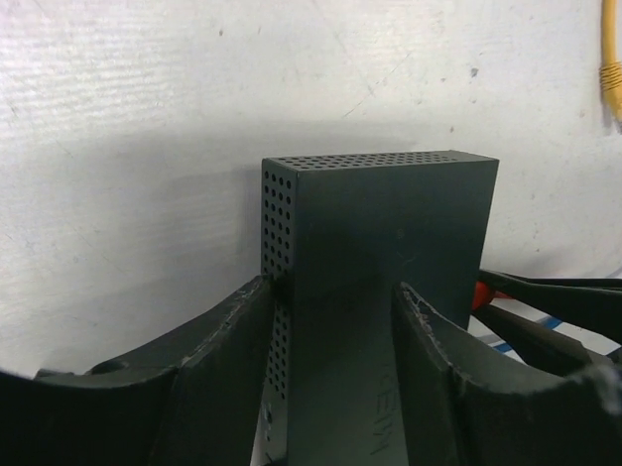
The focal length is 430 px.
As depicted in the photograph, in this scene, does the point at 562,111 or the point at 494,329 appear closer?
the point at 494,329

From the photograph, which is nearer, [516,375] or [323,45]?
[516,375]

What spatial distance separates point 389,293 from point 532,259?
0.480 feet

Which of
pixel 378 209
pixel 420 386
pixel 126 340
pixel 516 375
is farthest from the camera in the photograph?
pixel 126 340

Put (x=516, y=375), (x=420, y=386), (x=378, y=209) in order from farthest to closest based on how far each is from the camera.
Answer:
(x=378, y=209) > (x=420, y=386) > (x=516, y=375)

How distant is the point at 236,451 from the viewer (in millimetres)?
103

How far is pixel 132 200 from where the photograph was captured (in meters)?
0.16

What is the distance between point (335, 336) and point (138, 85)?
11.4cm

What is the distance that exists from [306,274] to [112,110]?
8.8 centimetres

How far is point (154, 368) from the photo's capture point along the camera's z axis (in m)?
0.07

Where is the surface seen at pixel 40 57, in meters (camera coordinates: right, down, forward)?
(-0.086, -0.056, 0.144)

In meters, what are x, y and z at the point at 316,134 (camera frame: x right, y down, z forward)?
(0.003, -0.043, 0.187)

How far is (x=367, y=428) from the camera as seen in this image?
184mm

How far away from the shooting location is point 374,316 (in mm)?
166

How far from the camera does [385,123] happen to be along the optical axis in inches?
7.84

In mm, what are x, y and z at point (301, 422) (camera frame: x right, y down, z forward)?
(-4, 74, 166)

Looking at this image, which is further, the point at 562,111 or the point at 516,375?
the point at 562,111

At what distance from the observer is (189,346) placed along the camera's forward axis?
8.8cm

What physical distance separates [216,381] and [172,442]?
0.84 inches

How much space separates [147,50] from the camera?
6.11 inches

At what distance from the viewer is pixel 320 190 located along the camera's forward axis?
5.54 inches

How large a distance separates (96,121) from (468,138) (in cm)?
17.1

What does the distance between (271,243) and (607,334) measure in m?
0.13
